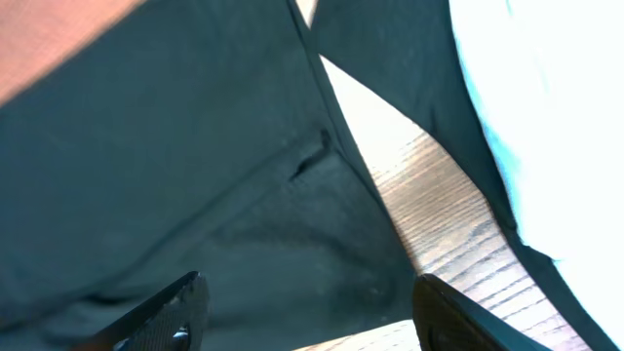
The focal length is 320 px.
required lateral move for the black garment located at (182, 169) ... Left
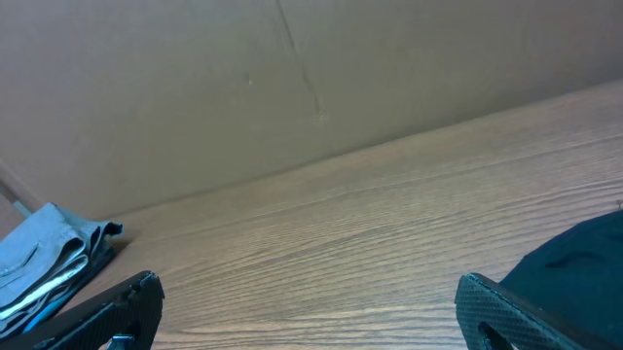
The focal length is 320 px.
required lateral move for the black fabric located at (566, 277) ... Right
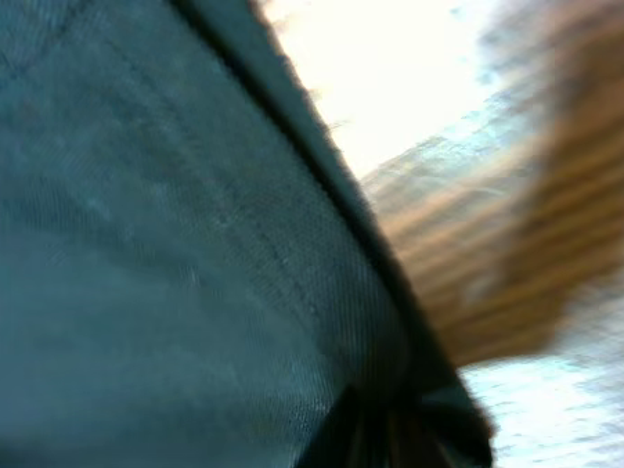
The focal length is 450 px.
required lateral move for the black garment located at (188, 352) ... Left
